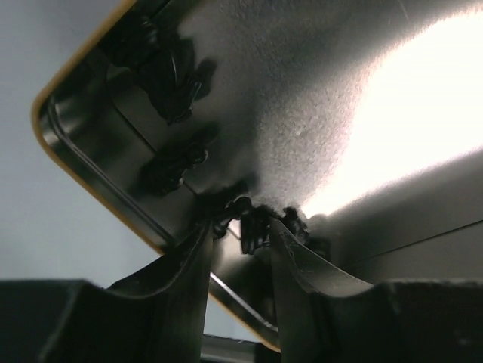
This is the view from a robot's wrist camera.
Depth-wise, along the approach, the black chessman at [246, 219] lies in front of the fingers by one centimetre.
